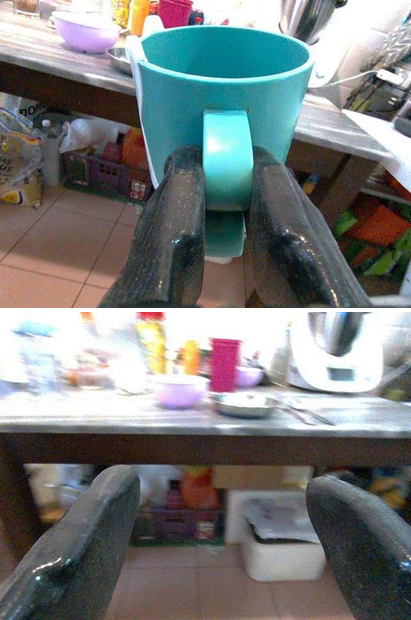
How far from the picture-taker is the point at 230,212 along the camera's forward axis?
0.082 m

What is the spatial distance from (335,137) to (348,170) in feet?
0.227

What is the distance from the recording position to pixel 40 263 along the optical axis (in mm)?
895

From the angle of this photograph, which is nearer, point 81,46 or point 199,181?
point 199,181

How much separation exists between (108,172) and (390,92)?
112.4cm

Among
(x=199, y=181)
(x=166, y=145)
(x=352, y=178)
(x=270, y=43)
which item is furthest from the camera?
(x=352, y=178)

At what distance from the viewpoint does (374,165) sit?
1.666 ft

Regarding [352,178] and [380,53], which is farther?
[380,53]

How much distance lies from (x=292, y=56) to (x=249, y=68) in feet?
0.092

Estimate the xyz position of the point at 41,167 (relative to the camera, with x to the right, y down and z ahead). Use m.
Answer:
(-0.636, 0.064, 1.010)

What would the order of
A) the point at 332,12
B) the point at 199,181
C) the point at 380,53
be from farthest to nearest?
the point at 380,53
the point at 332,12
the point at 199,181

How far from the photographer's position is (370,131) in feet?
2.259

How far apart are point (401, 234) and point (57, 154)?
4.293ft

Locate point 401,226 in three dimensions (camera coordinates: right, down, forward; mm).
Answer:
(683, 264, 892)

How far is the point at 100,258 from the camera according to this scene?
0.955 meters

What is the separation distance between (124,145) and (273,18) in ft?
2.481

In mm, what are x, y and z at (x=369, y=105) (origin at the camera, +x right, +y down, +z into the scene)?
(628, -175, 980)

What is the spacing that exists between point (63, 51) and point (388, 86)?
3.246ft

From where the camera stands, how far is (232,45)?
141mm

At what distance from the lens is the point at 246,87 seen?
80mm

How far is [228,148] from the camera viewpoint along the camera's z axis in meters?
0.077

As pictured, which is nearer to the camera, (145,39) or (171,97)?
(171,97)

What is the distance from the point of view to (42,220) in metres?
1.036
